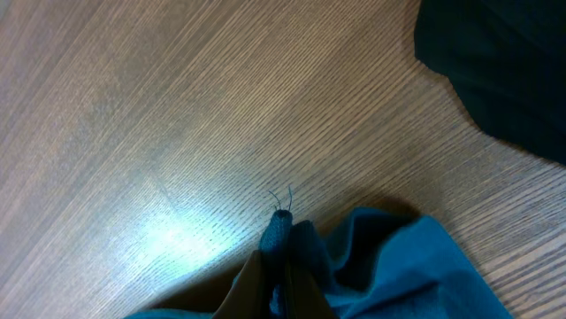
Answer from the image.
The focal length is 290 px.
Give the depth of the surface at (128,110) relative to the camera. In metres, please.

around 0.277 m

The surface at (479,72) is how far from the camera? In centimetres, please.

around 15.9 cm

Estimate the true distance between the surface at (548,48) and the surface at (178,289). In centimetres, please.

around 32.0 cm

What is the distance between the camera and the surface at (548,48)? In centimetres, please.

around 15.1 cm

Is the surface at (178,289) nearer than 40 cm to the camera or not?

yep

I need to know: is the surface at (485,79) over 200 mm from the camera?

nope

